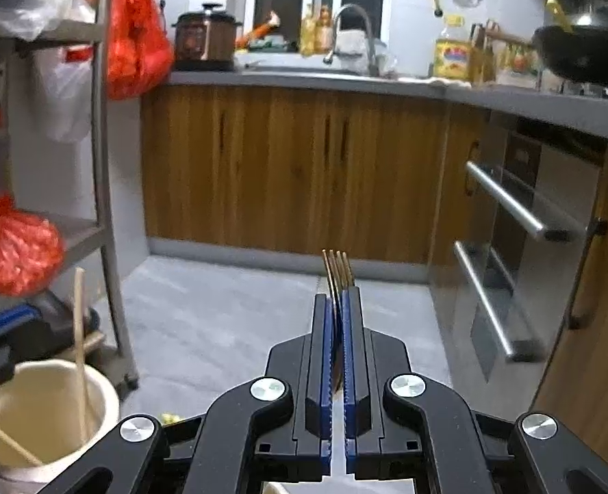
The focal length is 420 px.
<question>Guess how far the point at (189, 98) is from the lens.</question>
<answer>It's 150.4 cm away.</answer>
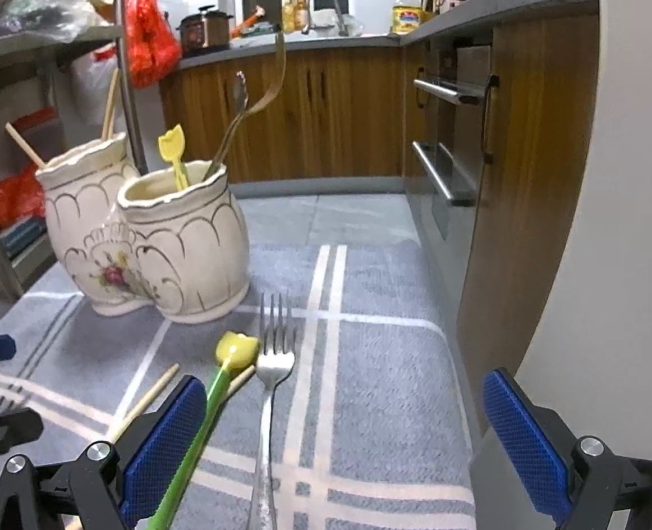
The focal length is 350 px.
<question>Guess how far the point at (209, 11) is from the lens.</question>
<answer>It's 135.7 cm away.</answer>
